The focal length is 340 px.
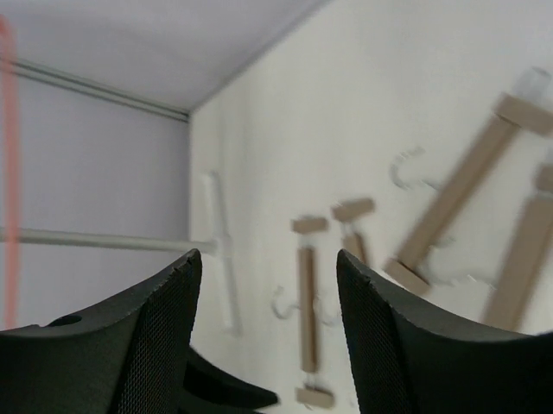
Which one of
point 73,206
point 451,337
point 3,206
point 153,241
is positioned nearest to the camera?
point 451,337

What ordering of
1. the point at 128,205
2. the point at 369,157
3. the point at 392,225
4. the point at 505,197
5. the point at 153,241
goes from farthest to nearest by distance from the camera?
the point at 128,205 → the point at 153,241 → the point at 369,157 → the point at 392,225 → the point at 505,197

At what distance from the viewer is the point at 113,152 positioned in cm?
85.3

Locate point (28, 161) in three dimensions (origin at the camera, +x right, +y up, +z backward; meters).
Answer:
(-0.542, 0.106, -0.732)

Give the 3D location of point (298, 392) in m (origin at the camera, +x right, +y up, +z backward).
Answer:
(0.034, -0.279, -0.512)

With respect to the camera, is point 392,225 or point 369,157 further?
point 369,157

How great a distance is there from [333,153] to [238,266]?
31.2cm

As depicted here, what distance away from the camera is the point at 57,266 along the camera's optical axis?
0.73 metres

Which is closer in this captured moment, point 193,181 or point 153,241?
point 153,241

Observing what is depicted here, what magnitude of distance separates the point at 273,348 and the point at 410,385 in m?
0.56

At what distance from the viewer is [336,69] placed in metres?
0.55

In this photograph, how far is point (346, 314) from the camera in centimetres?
12.9

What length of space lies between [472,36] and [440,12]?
0.202ft

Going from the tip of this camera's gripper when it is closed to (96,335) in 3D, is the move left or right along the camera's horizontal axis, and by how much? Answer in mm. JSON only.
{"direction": "left", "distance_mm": 31}

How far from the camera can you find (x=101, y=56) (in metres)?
0.73

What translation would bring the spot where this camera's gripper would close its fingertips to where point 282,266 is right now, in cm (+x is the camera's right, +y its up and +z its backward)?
(1.5, -8.0, -44.5)

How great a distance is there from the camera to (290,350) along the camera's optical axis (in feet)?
1.83

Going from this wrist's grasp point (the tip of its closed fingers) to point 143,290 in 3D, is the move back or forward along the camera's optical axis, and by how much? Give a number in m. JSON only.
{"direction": "back", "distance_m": 0.050}

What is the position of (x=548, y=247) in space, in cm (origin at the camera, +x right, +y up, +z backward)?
(24.7, -3.5, -30.4)

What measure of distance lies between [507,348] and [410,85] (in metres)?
0.46

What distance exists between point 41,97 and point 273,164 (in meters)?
0.57

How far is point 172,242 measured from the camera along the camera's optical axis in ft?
2.13

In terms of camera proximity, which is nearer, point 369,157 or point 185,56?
point 369,157

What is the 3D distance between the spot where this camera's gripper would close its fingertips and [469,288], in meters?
0.31

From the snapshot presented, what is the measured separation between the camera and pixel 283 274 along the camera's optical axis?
23.22 inches

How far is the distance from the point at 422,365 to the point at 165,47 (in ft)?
2.61

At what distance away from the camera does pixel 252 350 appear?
632 mm
